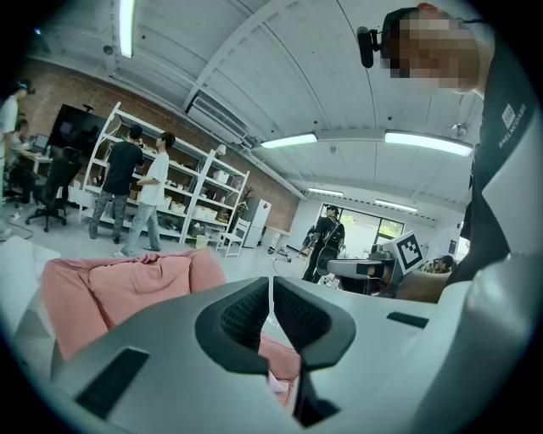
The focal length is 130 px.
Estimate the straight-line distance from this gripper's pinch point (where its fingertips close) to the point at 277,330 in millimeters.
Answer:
1813

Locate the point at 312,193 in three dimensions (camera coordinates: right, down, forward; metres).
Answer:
(1.917, -0.978, 5.635)

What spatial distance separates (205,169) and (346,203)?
17.050 ft

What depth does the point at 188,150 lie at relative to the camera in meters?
2.32

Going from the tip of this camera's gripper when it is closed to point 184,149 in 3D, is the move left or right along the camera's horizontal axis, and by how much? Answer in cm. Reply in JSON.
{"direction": "left", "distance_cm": 189.5}

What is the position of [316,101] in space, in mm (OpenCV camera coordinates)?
(710, -1750, 1516)

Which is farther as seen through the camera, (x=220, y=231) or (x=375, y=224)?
(x=375, y=224)

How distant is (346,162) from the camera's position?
2.79 metres

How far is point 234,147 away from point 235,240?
8.583 ft

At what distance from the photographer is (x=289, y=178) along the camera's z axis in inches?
192.25

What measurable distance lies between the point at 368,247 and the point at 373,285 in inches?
207.68

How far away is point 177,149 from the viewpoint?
239.4cm

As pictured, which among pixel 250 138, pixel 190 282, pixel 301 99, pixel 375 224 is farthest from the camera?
pixel 375 224

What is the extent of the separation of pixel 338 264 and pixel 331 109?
237.7 centimetres

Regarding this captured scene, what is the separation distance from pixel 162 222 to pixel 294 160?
394.1 centimetres

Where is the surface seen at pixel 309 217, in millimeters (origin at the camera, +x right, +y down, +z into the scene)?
(1711, 104, 5526)

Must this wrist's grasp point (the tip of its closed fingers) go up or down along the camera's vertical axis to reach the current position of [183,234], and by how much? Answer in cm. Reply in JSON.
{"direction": "down", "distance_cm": 35.7}

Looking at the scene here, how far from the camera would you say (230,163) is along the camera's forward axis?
355.8 centimetres

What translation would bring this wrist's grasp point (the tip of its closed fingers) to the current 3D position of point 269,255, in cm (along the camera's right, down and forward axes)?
(-4.6, 126.5, 393.5)

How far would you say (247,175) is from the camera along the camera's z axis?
323.7 centimetres

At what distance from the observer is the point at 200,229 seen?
8.766ft

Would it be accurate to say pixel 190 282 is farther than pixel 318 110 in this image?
No

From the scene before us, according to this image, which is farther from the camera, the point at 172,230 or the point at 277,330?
the point at 172,230

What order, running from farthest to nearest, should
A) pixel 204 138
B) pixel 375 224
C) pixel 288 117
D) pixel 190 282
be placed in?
pixel 375 224, pixel 204 138, pixel 288 117, pixel 190 282

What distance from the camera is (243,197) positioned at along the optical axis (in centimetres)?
398.8

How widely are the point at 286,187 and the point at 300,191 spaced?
0.79 meters

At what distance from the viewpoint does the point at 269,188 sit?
497.6 centimetres
